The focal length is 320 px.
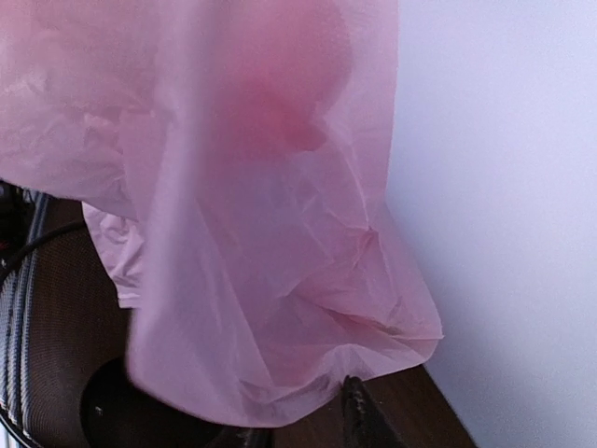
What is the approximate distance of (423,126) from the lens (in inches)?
23.09

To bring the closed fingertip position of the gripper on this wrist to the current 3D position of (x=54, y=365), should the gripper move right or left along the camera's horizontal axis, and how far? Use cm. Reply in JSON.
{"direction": "left", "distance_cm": 37.4}

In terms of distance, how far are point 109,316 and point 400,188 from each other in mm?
613

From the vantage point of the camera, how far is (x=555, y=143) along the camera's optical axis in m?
0.367

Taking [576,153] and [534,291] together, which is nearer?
[576,153]

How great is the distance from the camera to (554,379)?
35.4 cm

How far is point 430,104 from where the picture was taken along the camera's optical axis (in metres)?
0.567

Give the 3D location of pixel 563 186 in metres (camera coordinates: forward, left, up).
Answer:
(0.362, -0.392, 0.054)

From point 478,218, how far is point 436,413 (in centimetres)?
37.6

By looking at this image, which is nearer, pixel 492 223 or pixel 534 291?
pixel 534 291

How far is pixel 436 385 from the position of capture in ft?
1.807

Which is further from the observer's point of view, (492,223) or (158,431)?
(492,223)

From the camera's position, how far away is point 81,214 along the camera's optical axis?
578 mm

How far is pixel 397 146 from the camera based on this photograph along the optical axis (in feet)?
2.133

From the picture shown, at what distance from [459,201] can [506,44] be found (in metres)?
0.302

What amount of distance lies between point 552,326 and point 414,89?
0.522 meters

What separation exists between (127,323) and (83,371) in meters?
0.116

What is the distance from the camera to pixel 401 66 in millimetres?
620

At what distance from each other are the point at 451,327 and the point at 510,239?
0.205 m

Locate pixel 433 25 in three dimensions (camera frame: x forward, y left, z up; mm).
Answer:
(532, -270, 408)

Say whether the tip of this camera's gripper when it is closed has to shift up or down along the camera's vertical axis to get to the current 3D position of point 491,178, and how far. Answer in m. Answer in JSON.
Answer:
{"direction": "up", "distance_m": 0.128}

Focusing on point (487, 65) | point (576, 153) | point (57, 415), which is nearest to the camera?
point (57, 415)

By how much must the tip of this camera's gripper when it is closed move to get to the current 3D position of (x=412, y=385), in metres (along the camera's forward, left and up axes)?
(0.443, -0.212, -0.263)

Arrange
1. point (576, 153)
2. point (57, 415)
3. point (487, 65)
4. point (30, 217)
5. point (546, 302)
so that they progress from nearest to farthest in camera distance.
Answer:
point (57, 415)
point (576, 153)
point (546, 302)
point (487, 65)
point (30, 217)

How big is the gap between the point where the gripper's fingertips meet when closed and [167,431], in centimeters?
39.4

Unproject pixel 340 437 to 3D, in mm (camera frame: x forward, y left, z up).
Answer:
(419, -58, -340)

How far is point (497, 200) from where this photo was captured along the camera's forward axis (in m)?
0.464
